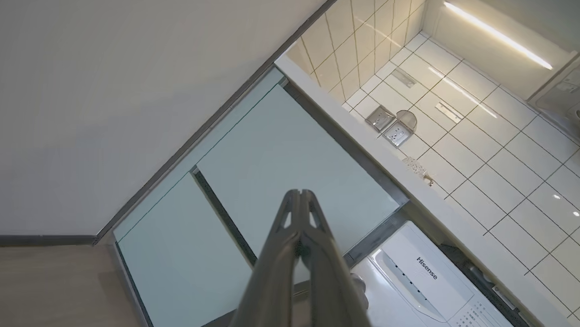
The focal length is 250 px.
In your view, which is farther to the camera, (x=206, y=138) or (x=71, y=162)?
(x=206, y=138)

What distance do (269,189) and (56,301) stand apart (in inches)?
25.37

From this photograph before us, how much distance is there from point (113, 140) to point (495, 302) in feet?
2.984

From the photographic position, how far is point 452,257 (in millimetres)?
488

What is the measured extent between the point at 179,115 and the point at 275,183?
0.317 m

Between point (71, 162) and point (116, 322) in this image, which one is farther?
point (116, 322)

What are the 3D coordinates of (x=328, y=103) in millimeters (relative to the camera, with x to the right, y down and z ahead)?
(92, -145, 595)

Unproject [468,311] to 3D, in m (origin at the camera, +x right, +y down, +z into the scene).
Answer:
(0.351, 0.292, 0.465)

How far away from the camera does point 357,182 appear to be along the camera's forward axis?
23.14 inches

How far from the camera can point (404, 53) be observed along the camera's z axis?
101.3 cm

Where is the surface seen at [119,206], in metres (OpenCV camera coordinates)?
(-0.539, 0.137, 0.804)

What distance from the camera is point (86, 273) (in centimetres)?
77.6

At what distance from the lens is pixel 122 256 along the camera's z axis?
0.796m

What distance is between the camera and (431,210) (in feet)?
1.519

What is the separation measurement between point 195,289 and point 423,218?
60.2cm

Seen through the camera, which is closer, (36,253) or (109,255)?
(36,253)

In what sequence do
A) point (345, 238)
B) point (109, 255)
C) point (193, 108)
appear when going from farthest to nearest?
point (109, 255) → point (193, 108) → point (345, 238)

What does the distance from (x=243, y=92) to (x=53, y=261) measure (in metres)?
0.748

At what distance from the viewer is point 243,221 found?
2.222 feet

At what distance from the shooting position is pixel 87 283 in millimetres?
754

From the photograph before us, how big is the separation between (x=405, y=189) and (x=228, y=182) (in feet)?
1.530

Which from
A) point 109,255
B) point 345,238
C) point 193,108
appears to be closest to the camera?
point 345,238

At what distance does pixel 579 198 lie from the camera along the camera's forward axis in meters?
0.685
